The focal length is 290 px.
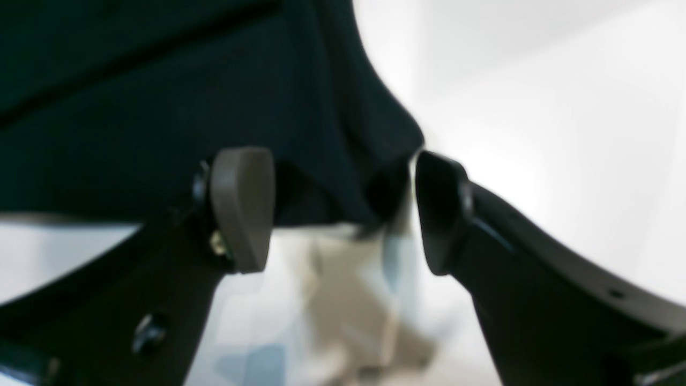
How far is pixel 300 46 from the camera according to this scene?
124 mm

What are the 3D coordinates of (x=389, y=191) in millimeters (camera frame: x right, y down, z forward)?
(19, -1, 123)

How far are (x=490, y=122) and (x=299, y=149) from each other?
0.083m

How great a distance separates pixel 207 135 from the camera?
113 millimetres

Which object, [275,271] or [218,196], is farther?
[275,271]

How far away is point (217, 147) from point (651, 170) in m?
0.184

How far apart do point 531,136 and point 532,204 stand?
0.029 metres

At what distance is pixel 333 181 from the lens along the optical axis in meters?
0.121

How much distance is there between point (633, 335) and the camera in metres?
0.044

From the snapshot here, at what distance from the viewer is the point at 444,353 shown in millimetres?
122

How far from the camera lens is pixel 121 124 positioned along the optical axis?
0.112m

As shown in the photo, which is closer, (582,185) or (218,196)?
(218,196)

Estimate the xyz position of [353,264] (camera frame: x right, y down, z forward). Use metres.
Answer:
(0.004, 0.030, 0.123)

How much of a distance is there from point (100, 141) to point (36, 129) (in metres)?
0.026

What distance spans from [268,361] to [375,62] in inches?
5.27

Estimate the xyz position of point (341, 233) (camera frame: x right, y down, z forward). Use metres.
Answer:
(-0.001, 0.017, 0.123)

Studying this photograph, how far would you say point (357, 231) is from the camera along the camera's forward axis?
0.123m

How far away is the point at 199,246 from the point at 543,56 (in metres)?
0.155

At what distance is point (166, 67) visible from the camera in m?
0.113

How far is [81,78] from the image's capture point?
0.112 metres

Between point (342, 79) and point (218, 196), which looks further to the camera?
point (342, 79)
